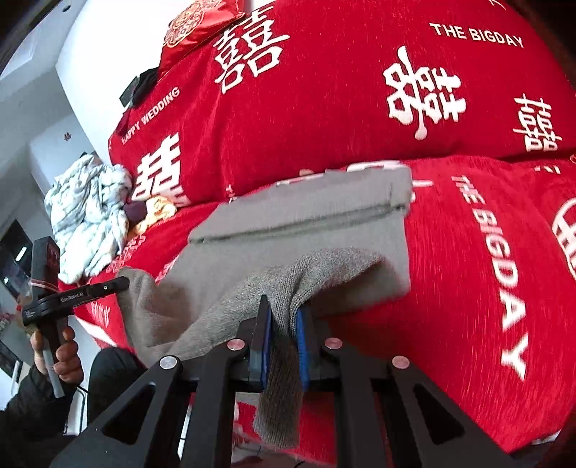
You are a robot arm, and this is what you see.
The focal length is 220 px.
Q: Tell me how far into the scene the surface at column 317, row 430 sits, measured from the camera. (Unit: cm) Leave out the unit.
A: 13.1
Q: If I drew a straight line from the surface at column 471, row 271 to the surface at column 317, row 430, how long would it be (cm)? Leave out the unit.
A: 20.4
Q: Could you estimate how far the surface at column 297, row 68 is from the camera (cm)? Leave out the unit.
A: 38.7
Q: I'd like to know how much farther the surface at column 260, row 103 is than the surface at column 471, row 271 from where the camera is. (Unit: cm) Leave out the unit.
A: 30.4
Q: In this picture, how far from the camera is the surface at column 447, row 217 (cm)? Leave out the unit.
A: 22.6
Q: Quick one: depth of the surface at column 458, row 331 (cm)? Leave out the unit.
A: 13.3
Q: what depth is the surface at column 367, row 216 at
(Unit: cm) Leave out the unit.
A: 27.0
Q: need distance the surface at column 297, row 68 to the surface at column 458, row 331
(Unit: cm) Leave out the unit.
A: 55.2
